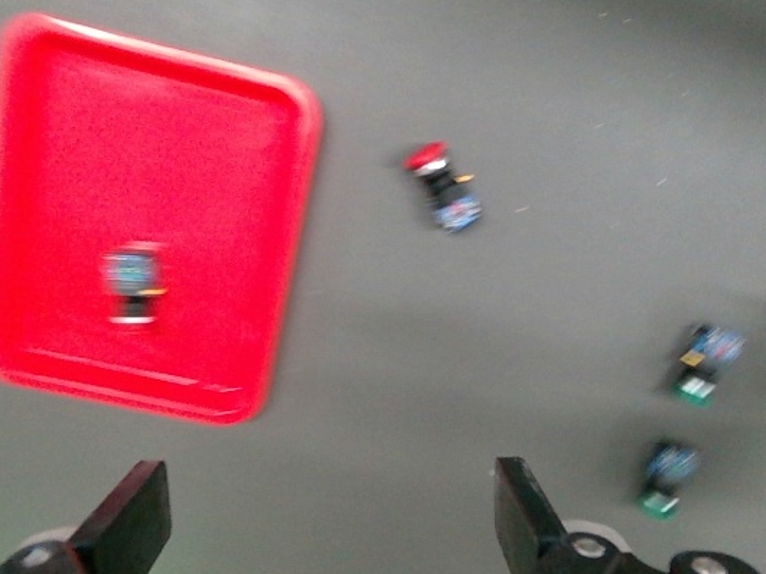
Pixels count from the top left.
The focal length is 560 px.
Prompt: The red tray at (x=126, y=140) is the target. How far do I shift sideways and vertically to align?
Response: Left 21.1 cm, up 16.2 cm

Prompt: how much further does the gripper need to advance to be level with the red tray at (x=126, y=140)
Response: 35.5 cm

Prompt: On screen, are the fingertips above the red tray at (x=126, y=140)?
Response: No

